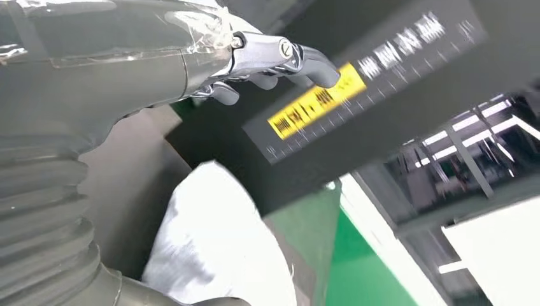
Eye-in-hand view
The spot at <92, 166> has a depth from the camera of 22.2 centimeters.
